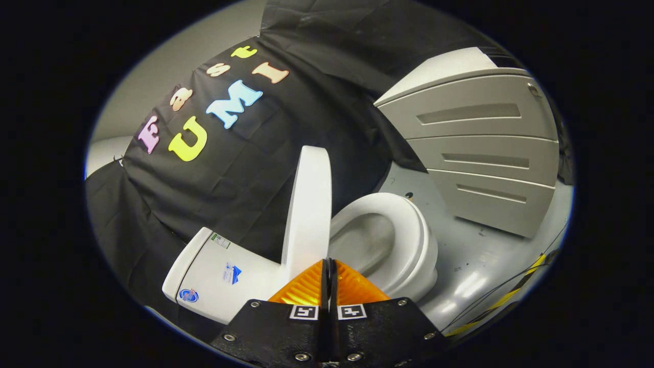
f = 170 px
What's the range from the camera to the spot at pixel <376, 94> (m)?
I'd say 0.782 m.
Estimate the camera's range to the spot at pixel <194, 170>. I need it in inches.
Somewhere near 33.6 in.
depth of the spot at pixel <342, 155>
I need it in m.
I'd estimate 1.053 m.
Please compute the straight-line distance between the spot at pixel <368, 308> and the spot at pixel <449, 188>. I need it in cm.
Just about 44.7 cm.
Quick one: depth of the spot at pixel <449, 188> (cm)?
About 38.1 cm from the camera.
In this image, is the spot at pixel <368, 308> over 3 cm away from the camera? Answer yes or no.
yes
